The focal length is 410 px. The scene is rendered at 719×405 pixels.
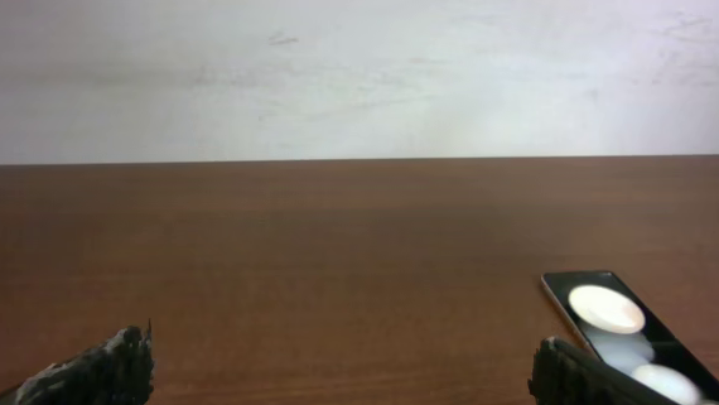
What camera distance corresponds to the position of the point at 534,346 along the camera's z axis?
31.8cm

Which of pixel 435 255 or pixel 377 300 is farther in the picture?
pixel 435 255

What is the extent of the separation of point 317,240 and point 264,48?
280 mm

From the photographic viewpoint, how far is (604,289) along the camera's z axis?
368 millimetres

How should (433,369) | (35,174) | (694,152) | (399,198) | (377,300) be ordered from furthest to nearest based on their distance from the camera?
(694,152), (35,174), (399,198), (377,300), (433,369)

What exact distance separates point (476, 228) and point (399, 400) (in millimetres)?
242

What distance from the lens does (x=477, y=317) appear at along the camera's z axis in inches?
13.57

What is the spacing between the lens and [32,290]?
1.179 feet

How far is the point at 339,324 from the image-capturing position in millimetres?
334

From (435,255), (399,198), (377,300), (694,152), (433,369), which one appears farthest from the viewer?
(694,152)

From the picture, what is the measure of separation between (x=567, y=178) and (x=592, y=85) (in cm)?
14.5

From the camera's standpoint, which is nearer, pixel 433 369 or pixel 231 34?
pixel 433 369

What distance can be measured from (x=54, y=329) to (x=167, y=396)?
0.421ft

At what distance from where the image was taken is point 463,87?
23.36 inches

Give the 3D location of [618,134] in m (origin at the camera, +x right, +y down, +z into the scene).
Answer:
(0.403, -0.106, 0.645)

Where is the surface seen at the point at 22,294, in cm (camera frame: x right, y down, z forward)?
(-30.4, 8.3, 35.6)

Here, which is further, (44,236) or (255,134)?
(255,134)

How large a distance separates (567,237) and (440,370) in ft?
0.804

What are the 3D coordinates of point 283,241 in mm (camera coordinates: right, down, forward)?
(-82, 42, 438)

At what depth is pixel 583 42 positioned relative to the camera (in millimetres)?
576

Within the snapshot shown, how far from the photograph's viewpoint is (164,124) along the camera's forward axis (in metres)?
0.585

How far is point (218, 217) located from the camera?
1.567 feet

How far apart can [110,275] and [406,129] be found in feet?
1.402
